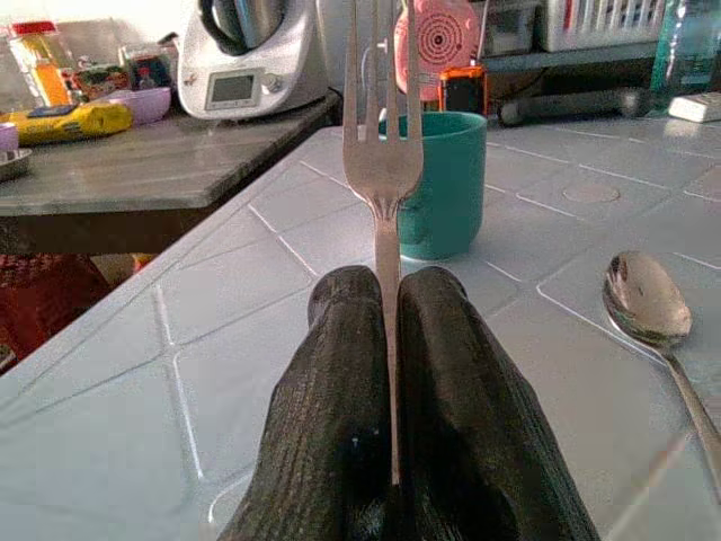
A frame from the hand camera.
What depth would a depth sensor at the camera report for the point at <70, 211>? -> 58.1 cm, roughly.
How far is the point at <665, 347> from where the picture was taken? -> The point at <665, 347> sits about 21.9 cm away.
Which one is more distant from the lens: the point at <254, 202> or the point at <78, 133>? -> The farther one is the point at <78, 133>.
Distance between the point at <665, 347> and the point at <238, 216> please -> I'd say 36.3 cm.
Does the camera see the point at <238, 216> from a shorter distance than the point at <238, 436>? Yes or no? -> No.
